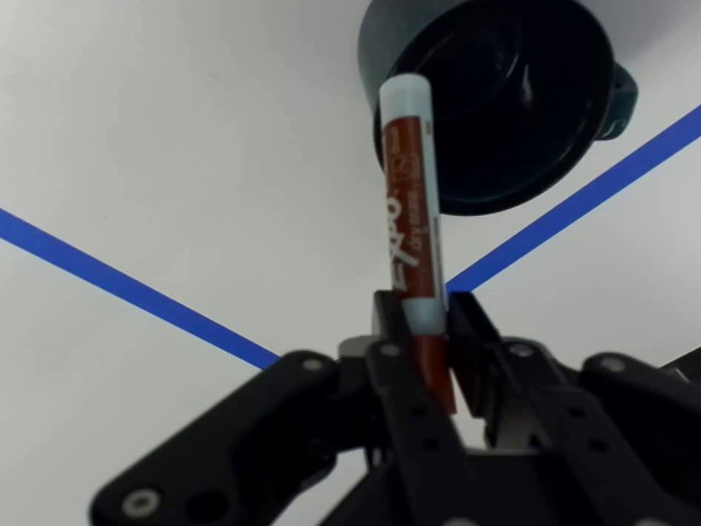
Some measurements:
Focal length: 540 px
Q1. How far apart are the marker at column 413, row 205 and the spot at pixel column 179, row 414 in real space, point to point?
[1] 42.2 cm [2] 88.2 cm
A1. 1

Q2. Between the spot at pixel column 378, row 501 and the marker at column 413, row 205, which is further from where the shot was taken?
[1] the marker at column 413, row 205 [2] the spot at pixel column 378, row 501
A2. 1

Q3. Does the spot at pixel column 497, row 458 appear deeper in the image than the spot at pixel column 597, row 299?
[1] Yes [2] No
A3. 2

Q4. Camera-to-spot at pixel column 353, row 65 range?
[1] 30.6 cm [2] 49.8 cm [3] 81.2 cm
A4. 1

Q5. How far away does the spot at pixel column 179, row 414 sit from the point where this was shot?
[1] 75.1 cm [2] 51.5 cm
A5. 2

